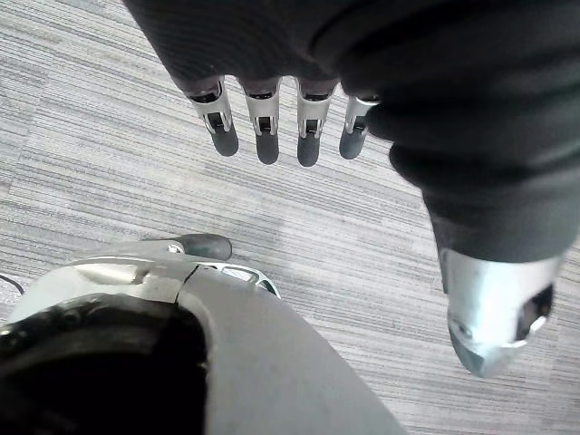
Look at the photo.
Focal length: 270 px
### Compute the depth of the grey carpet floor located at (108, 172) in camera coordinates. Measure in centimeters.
About 50.8 centimeters.

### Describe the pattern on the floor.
Thin streaky grey lines

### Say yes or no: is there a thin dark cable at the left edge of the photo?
Yes, a thin dark cable is visible at the left edge.

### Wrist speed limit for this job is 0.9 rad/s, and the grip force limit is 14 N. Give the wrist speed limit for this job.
0.9 rad/s

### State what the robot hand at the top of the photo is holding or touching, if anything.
The hand isn't holding or touching anything.

